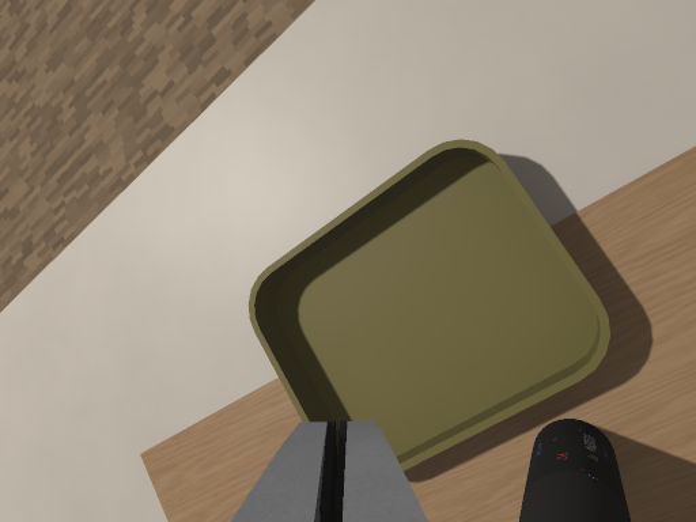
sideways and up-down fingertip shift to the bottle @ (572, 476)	Right by 0.100m; down by 0.075m
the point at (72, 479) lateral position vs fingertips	Left by 0.247m
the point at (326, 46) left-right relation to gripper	Left
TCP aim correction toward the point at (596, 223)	Right by 0.145m; up by 0.012m
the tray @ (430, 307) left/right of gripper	Right
